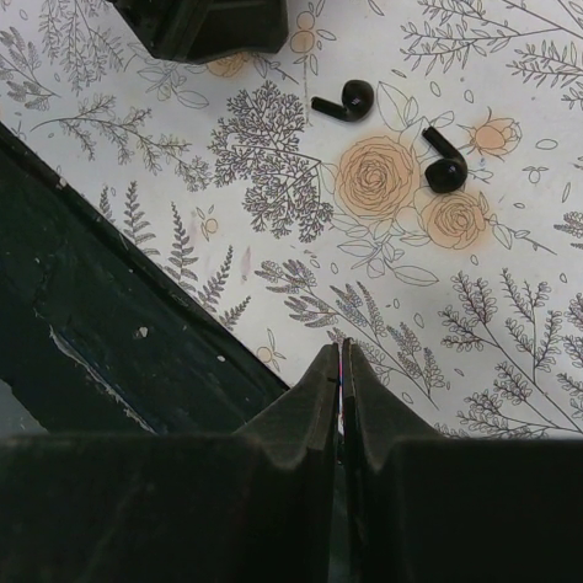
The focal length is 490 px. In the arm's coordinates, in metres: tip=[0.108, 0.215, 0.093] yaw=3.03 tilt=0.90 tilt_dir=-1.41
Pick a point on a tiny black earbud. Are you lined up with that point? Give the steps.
Tiny black earbud: at (357, 94)
Going straight down, the gripper lands at: (398, 331)
Gap right in the image ≈ -0.016 m
Gap up in the image ≈ 0.108 m
Image right, in the arm's axes = (cos(yaw), sin(yaw)) = (cos(3.03), sin(3.03)) = (-0.994, 0.111)
Image up, in the arm's axes = (-sin(yaw), cos(yaw)) = (-0.111, -0.994)
Move = gap right · image right + gap up · image up = -0.016 · (-0.994, 0.111) + 0.108 · (-0.111, -0.994) = (0.004, -0.109) m
Target = tip + move = (0.108, 0.215) + (0.004, -0.109) = (0.112, 0.106) m
Distance to move = √(0.004² + (-0.109)²) = 0.109 m
Lined up (within 0.02 m)? 0.109 ≥ 0.02, so no
